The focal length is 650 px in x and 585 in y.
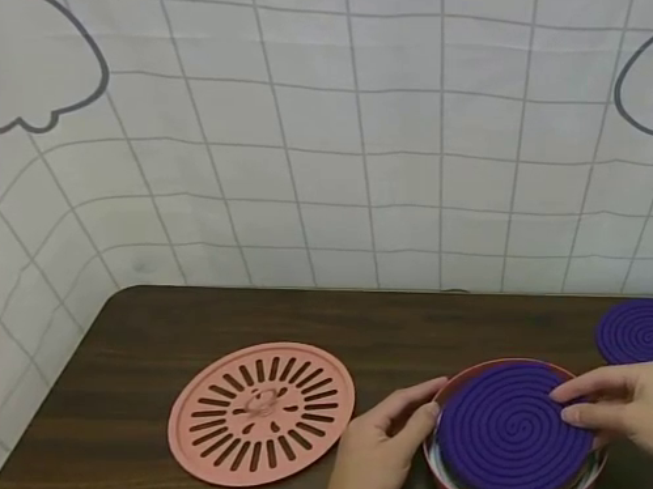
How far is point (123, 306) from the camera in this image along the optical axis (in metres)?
0.793

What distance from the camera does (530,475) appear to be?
481 mm

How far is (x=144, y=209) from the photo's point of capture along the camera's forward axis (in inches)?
28.53

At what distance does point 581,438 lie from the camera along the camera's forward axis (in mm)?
476

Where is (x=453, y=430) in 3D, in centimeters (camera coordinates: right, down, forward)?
(10.0, 16.8, 52.4)

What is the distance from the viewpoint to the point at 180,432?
65.0 centimetres

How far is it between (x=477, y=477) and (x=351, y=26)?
0.398 m

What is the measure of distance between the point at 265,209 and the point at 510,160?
9.99 inches

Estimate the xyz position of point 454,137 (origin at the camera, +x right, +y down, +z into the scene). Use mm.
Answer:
(110, -106, 570)

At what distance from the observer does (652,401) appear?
1.402 ft

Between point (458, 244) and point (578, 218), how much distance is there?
0.424 feet

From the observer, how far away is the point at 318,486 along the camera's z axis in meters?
0.588

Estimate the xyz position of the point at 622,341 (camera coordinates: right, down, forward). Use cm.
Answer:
(30.0, 11.3, 62.7)

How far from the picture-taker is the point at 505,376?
0.541 metres

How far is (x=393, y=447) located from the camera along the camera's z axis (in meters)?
0.522
